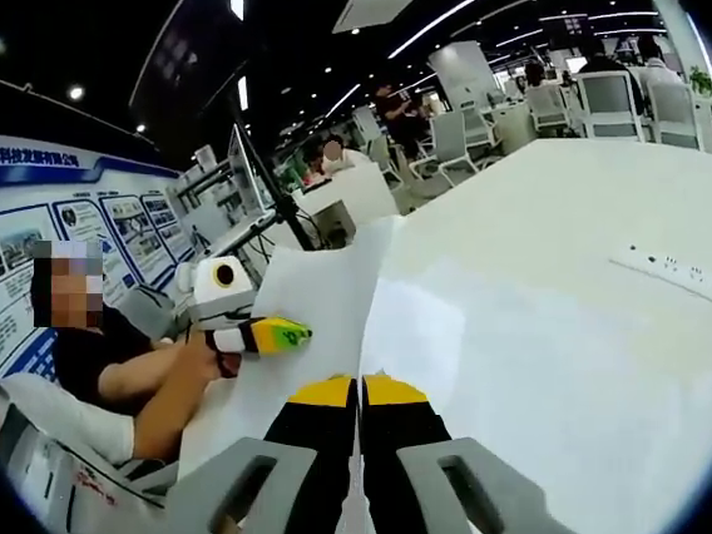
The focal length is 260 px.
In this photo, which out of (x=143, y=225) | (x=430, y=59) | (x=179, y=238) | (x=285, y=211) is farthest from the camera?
(x=430, y=59)

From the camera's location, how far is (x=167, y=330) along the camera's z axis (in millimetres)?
1597

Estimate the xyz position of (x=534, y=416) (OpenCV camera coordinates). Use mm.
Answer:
(128, 109, 135)

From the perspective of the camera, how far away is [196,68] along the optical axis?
463mm

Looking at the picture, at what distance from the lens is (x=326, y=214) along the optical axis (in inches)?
81.26

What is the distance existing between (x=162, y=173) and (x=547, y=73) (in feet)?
21.118

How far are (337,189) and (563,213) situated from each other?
5.952ft

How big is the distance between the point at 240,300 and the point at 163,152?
5145mm

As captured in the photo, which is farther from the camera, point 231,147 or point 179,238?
point 179,238

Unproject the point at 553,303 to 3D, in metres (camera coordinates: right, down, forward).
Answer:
(0.195, 0.038, 0.206)

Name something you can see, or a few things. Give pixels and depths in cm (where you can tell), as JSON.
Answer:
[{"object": "white table", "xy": [544, 330], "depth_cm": 19.1}, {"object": "printing papers", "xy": [319, 317]}]

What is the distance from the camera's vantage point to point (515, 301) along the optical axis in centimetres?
23.9

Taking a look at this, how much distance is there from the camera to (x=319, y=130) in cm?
496.8

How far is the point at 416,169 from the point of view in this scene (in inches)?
93.43

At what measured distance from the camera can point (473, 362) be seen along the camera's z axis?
208 mm

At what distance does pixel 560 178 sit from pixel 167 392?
0.795 meters

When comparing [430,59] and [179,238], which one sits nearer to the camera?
[179,238]

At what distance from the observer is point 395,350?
0.264 m
